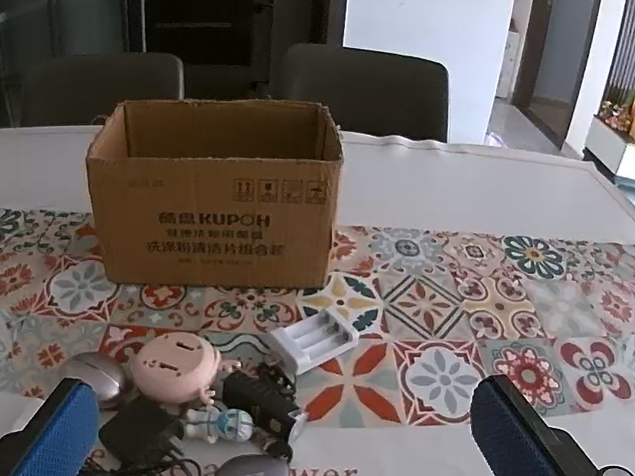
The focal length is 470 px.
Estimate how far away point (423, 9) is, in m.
1.398
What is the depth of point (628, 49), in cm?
202.3
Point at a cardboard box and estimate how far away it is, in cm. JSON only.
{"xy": [201, 193], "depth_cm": 40.5}
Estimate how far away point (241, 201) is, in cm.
41.1
